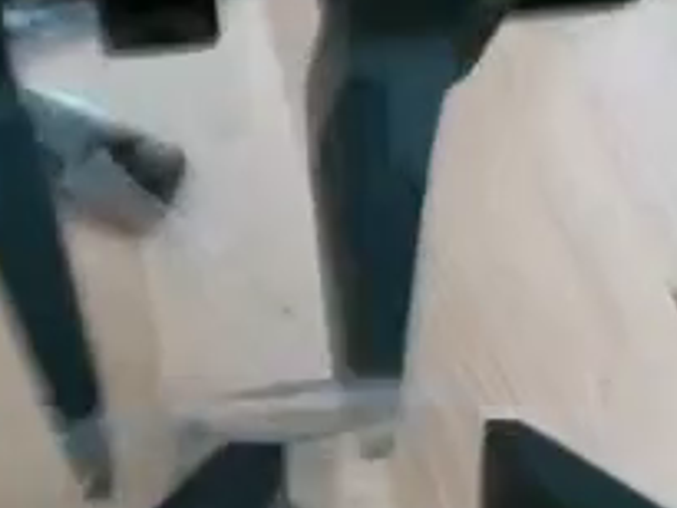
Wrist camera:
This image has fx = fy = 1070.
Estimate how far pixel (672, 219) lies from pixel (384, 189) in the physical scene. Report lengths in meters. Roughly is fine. about 0.19 m
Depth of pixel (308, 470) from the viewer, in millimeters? about 232 mm
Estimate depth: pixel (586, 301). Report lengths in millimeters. about 283 mm
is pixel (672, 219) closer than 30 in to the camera yes
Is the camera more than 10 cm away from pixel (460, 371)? yes
